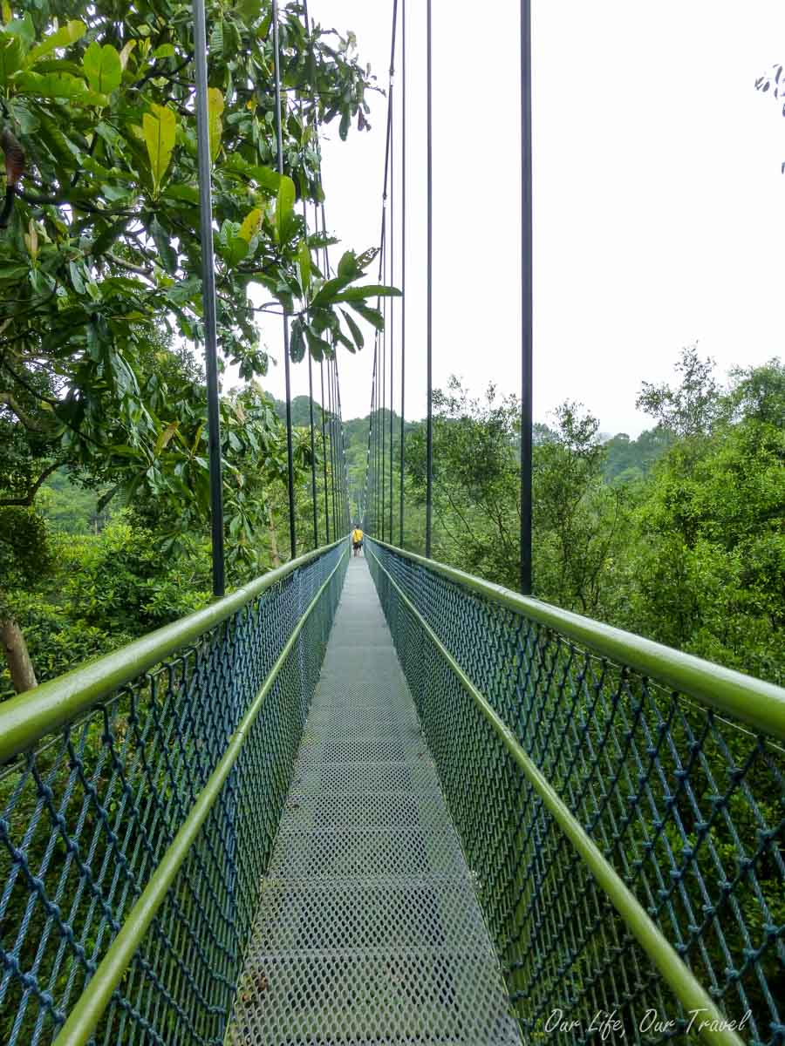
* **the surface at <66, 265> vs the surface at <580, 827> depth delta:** 0.72 m
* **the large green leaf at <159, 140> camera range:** 1.83 m
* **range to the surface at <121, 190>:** 1.95 m
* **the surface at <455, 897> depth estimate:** 2.03 m
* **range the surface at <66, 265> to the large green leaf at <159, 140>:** 0.56 m
